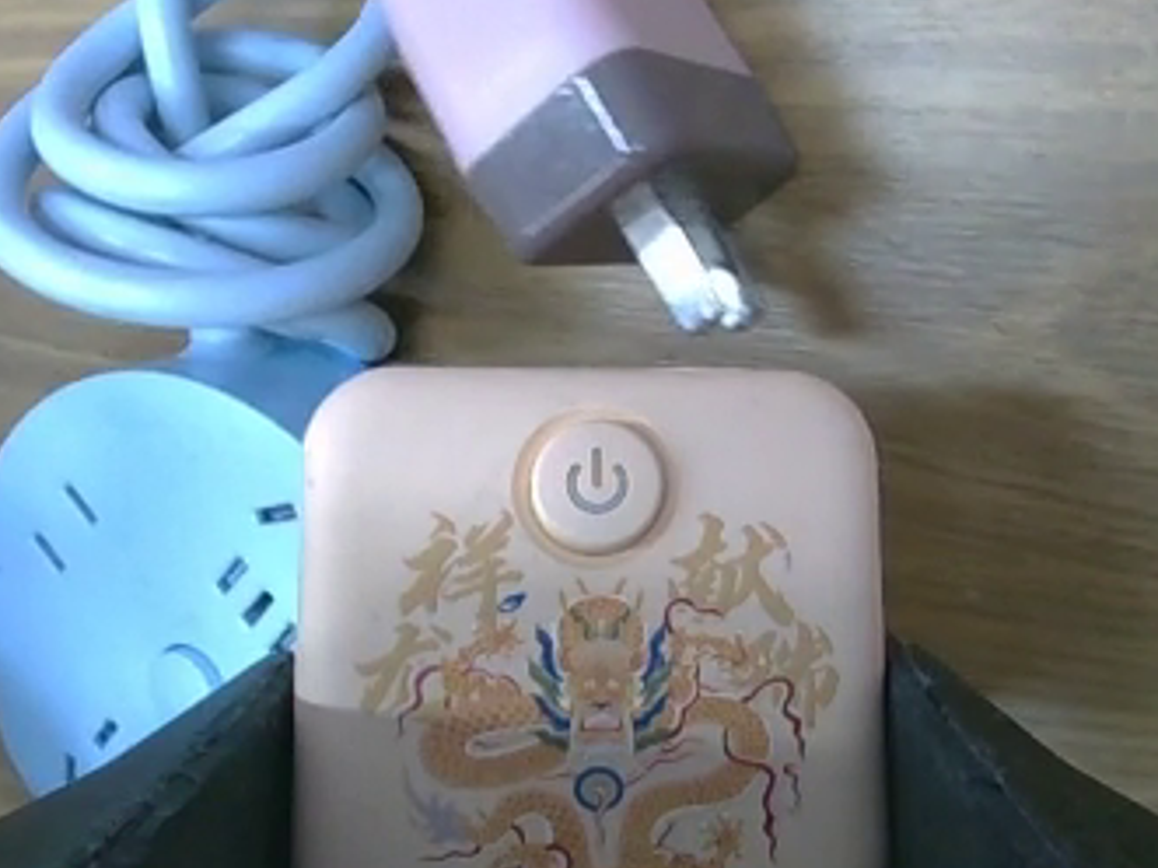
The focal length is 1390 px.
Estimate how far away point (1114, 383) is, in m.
0.169
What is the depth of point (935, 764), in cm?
11.7
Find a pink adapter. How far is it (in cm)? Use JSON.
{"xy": [606, 117], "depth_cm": 14.9}
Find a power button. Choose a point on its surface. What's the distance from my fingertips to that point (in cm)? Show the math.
Where the fingertips would meet: pixel (597, 683), depth ≈ 14.9 cm
Power button: pixel (596, 474), depth ≈ 12.6 cm
Ahead = object depth − fingertip depth = 12.6 − 14.9 = -2.3 cm
Right of the fingertips ≈ 0.1 cm
Down from the fingertips ≈ -2.2 cm
Distance = √(ahead² + right² + down²) = √((-2.3)² + 0.1² + (-2.2)²) = 3.2 cm
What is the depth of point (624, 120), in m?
0.149
